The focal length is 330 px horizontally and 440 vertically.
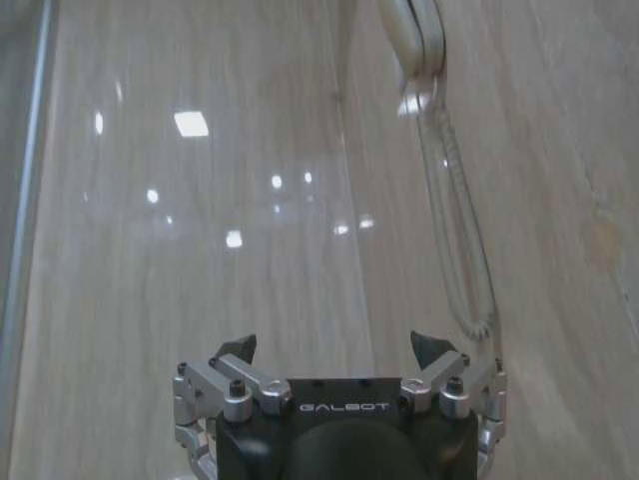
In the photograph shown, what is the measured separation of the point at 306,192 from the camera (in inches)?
41.54

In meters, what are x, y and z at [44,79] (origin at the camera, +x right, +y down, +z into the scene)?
(-0.941, -0.431, 1.081)

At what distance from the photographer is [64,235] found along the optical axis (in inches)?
36.83

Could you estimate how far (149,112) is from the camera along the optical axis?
42.67 inches

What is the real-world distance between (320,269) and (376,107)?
414 millimetres

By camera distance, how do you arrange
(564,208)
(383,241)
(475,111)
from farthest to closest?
(383,241)
(475,111)
(564,208)

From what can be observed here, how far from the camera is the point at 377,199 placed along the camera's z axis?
760mm

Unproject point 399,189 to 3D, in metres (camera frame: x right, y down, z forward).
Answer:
(0.149, -0.085, 0.615)

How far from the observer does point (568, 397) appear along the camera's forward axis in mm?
264

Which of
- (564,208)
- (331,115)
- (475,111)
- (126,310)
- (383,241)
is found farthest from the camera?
(331,115)

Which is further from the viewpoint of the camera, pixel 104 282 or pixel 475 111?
pixel 104 282

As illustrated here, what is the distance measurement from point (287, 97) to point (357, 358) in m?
0.72

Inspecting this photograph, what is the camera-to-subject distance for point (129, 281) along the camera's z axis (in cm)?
92.0

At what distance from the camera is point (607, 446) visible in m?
0.23

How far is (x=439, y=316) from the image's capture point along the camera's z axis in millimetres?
482

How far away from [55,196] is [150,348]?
474mm

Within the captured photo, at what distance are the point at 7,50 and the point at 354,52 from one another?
116.2 centimetres

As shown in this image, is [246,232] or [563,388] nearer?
[563,388]

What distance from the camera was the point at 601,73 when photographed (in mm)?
221

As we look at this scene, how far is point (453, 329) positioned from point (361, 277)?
0.54m

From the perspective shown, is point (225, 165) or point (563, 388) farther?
point (225, 165)

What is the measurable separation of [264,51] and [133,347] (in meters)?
0.88

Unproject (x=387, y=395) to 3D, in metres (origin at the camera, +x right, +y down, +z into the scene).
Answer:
(0.026, 0.044, 0.128)
